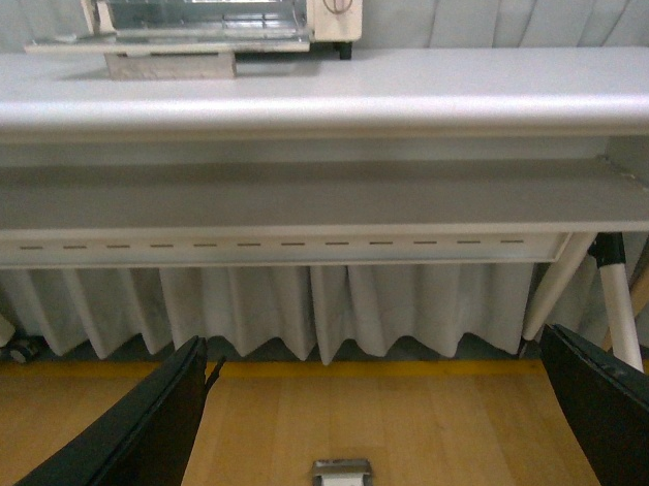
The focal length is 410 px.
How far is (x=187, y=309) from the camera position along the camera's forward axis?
0.935m

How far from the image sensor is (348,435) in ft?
2.755

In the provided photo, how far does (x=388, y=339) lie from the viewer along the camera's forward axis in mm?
978

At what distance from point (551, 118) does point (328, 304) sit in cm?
63.5

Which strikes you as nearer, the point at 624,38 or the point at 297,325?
the point at 624,38

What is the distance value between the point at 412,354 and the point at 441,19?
2.349ft

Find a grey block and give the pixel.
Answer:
(170,64)

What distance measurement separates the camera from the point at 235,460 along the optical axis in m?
0.802

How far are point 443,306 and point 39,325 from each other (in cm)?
98.9

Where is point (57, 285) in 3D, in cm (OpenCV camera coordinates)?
(-63.7, 10.1, 97.2)

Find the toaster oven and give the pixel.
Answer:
(225,19)

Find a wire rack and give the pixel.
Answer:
(205,9)

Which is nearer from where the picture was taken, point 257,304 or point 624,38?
point 624,38

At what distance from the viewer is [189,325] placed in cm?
95.6

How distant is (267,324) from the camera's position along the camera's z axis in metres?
0.987

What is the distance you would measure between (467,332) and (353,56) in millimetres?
709

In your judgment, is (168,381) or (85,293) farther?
(85,293)

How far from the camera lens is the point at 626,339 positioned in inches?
29.22

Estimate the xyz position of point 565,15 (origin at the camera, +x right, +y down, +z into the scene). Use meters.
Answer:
(0.383, -0.361, 0.650)

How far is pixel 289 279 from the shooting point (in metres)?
0.887
